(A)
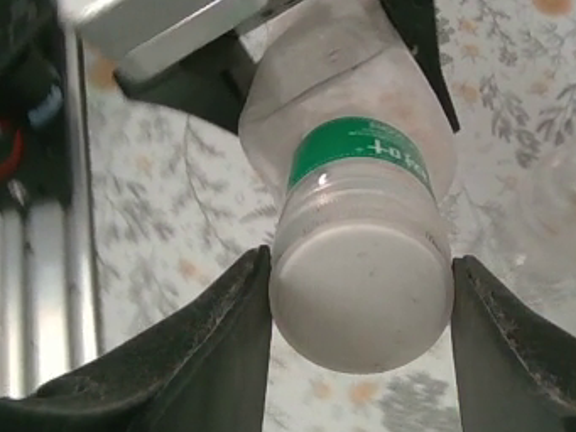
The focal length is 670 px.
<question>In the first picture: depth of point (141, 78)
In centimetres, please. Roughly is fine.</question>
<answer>16</answer>
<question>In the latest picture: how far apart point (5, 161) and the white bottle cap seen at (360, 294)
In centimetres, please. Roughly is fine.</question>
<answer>46</answer>
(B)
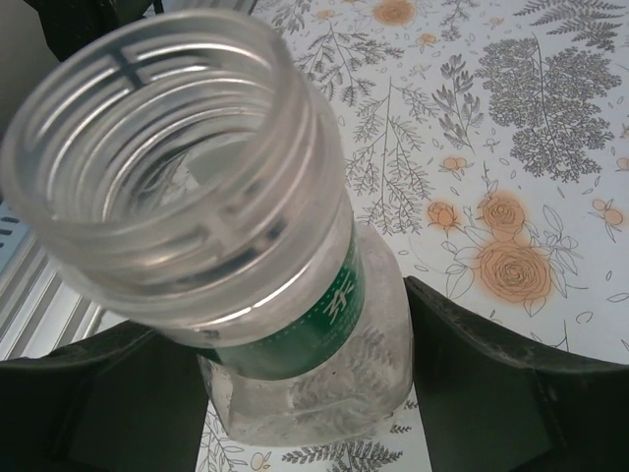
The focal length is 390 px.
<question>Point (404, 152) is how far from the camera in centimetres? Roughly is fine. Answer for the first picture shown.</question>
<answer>16</answer>
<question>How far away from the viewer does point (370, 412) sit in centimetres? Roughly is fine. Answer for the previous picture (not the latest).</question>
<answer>44</answer>
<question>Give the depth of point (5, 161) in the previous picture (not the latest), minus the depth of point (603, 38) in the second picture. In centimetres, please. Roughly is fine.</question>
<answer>20</answer>
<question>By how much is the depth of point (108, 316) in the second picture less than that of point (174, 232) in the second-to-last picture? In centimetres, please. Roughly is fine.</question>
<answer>26</answer>
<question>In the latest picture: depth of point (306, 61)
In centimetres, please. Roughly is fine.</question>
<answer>36</answer>
